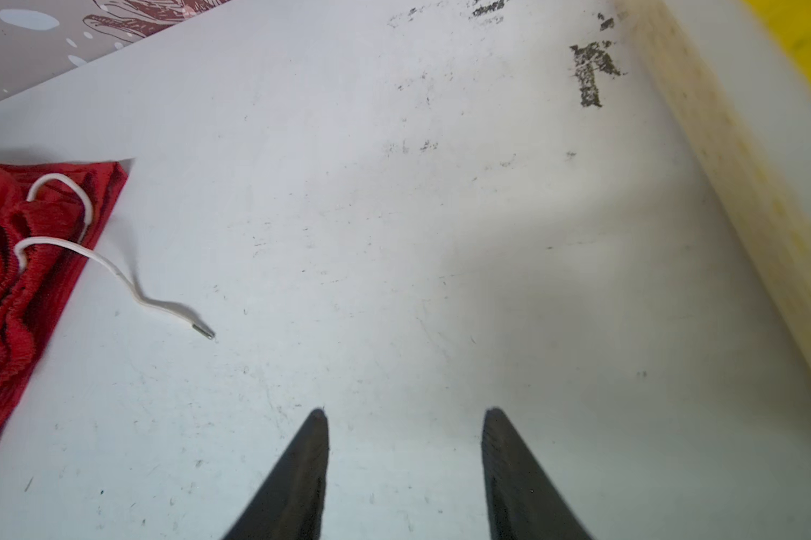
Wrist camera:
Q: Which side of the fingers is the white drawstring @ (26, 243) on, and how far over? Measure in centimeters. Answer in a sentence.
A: Centering the tool tip on the white drawstring @ (26, 243) calls for a sideways translation of 30.6 cm to the left.
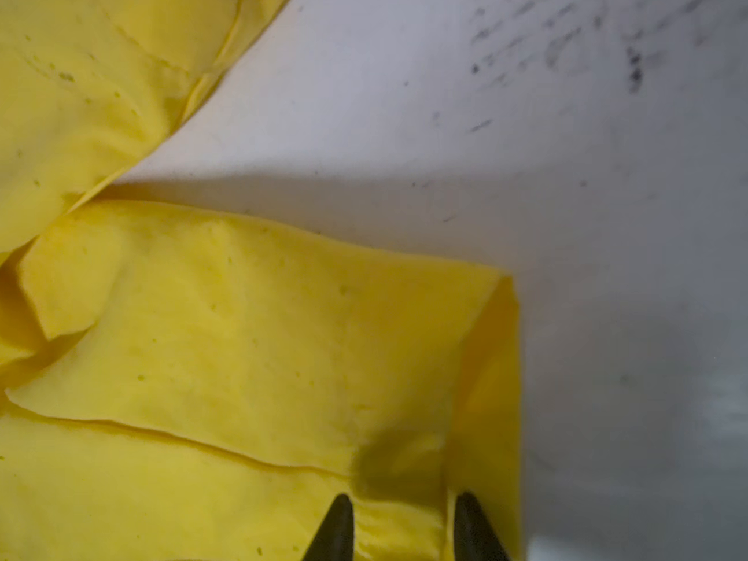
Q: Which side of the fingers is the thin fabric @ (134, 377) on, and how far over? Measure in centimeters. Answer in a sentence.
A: Centering the tool tip on the thin fabric @ (134, 377) calls for a sideways translation of 8.1 cm to the left.
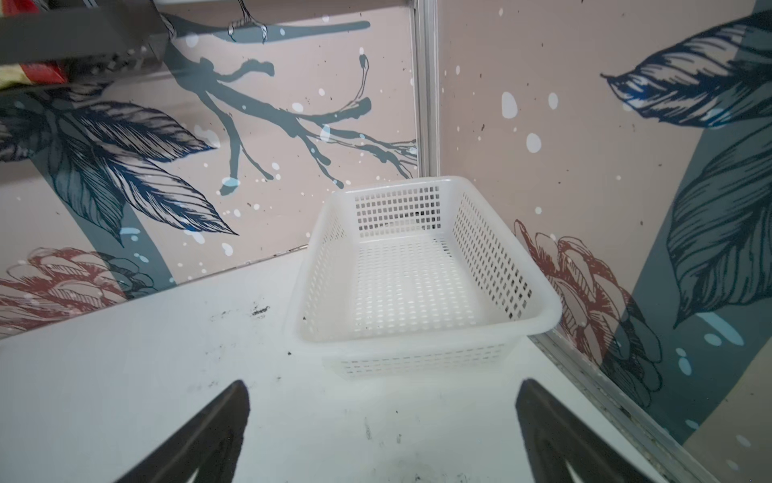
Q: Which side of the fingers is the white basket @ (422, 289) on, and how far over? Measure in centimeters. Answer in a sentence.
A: Centering the tool tip on the white basket @ (422, 289) calls for a sideways translation of 6.4 cm to the right.
